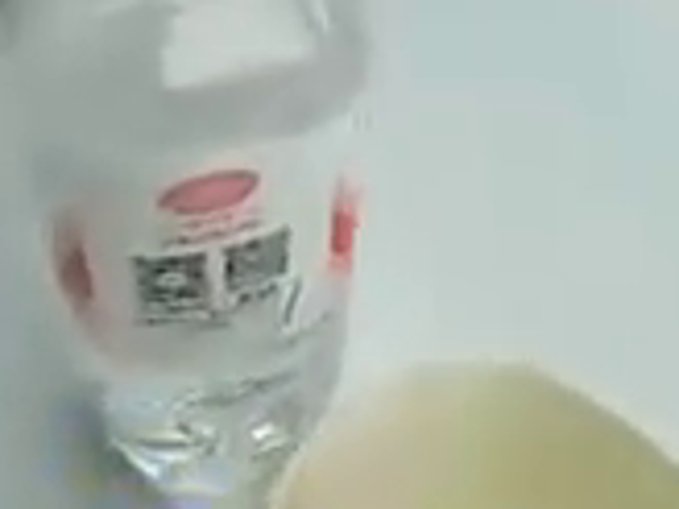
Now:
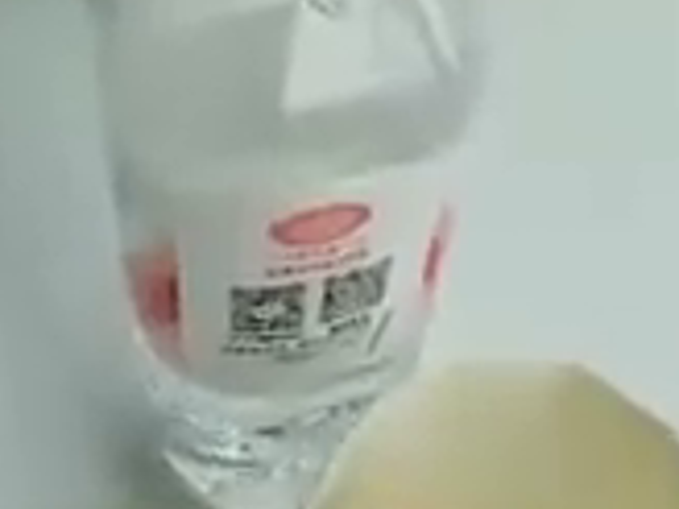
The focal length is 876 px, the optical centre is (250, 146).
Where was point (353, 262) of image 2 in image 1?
[250, 231]
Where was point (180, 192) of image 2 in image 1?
[81, 170]
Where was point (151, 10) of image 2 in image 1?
[46, 0]
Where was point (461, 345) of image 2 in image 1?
[409, 345]
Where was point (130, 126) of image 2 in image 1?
[36, 111]
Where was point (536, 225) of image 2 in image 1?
[484, 211]
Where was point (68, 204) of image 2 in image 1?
[25, 206]
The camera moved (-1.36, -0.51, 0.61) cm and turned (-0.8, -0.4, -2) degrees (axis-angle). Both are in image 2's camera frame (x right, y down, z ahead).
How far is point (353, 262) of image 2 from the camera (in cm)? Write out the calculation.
In image 1: (250, 231)
Lens distortion: small
With the camera's turn undone = (250, 231) rotated by (0.8, 0.4, 2) degrees = (253, 219)
Disparity in x = 253 - 353 = -100 px
Pixels from centre = 253 - 250 = 3 px
Depth = (focal length * move right - pixels from centre * move ahead) / disparity = (876 * (-1.36) - 3 * 0.61) / (-100) = (-1191.36 - 1.83) / (-100) = -1193.19 / (-100) = 11.9 cm
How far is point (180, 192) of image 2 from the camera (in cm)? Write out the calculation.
In image 1: (81, 170)
Lens distortion: small
With the camera's turn undone = (81, 170) rotated by (0.8, 0.4, 2) degrees = (87, 152)
Disparity in x = 87 - 180 = -93 px
Pixels from centre = 87 - 250 = -163 px
Depth = (focal length * move right - pixels from centre * move ahead) / disparity = (876 * (-1.36) - (-163) * 0.61) / (-93) = (-1191.36 - (-99.43)) / (-93) = -1091.93 / (-93) = 11.7 cm
